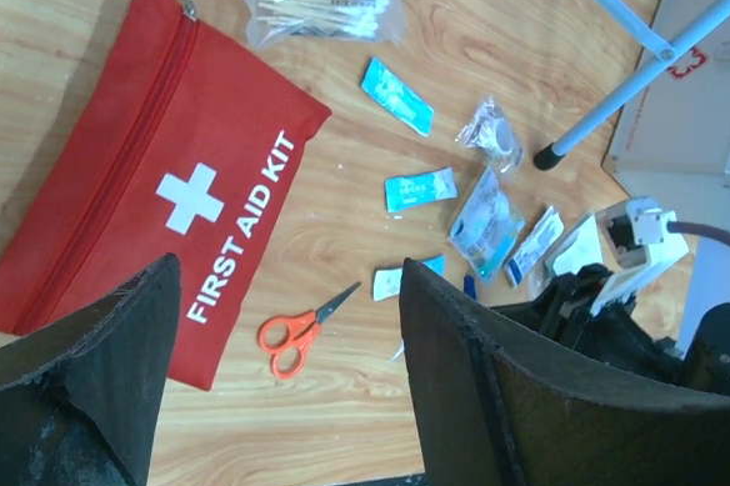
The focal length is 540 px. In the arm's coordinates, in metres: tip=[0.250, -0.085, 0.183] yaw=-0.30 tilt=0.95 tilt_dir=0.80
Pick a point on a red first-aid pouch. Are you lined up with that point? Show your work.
Red first-aid pouch: pixel (171, 176)
Going straight down, the gripper lands at: (136, 222)
Error right in the picture ≈ 0.016 m
Error up in the picture ≈ 0.023 m
Picture right, in the arm's axes = (cos(yaw), sin(yaw)) = (cos(-0.30), sin(-0.30)) = (0.955, -0.296)
Picture up, in the arm's axes = (-sin(yaw), cos(yaw)) = (0.296, 0.955)
Move = error right × picture right + error up × picture up = 0.016 × (0.955, -0.296) + 0.023 × (0.296, 0.955) = (0.022, 0.017) m
Target = tip + move = (0.250, -0.085) + (0.022, 0.017) = (0.272, -0.068) m
Length of the move = √(0.022² + 0.017²) = 0.028 m
Lined up (within 0.02 m)? 0.028 ≥ 0.02, so no
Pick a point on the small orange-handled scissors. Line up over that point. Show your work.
Small orange-handled scissors: pixel (304, 326)
Going straight down, the gripper lands at: (136, 222)
Error right in the picture ≈ 0.130 m
Error up in the picture ≈ -0.082 m
Picture right, in the arm's axes = (cos(yaw), sin(yaw)) = (cos(-0.30), sin(-0.30)) = (0.955, -0.296)
Picture up, in the arm's axes = (-sin(yaw), cos(yaw)) = (0.296, 0.955)
Move = error right × picture right + error up × picture up = 0.130 × (0.955, -0.296) + (-0.082) × (0.296, 0.955) = (0.100, -0.117) m
Target = tip + move = (0.250, -0.085) + (0.100, -0.117) = (0.350, -0.202) m
Length of the move = √(0.100² + (-0.117)²) = 0.154 m
Lined up before the move (within 0.02 m)? 0.154 ≥ 0.02, so no
